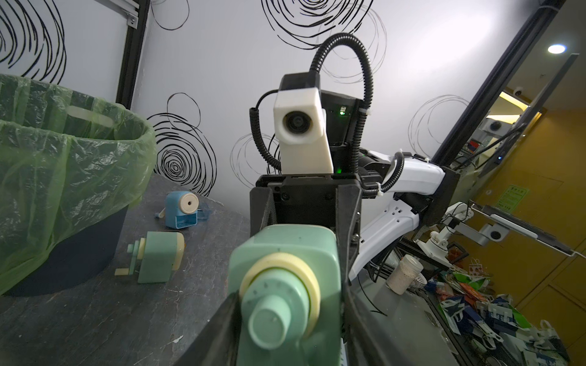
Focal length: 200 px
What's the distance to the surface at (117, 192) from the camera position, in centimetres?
28.0 cm
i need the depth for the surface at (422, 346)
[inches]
22.1 in
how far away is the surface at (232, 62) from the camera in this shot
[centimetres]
63.7 cm
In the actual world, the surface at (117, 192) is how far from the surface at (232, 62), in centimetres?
51.6 cm
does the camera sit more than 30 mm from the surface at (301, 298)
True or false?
True
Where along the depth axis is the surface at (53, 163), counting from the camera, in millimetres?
217 mm
